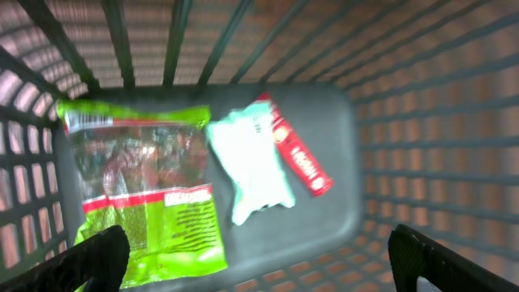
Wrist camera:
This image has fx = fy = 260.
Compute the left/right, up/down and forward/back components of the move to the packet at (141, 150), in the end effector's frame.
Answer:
10.7 cm to the left, 3.6 cm down, 14.1 cm forward
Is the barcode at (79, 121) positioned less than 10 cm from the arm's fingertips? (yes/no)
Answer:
no
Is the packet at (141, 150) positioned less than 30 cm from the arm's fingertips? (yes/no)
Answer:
yes
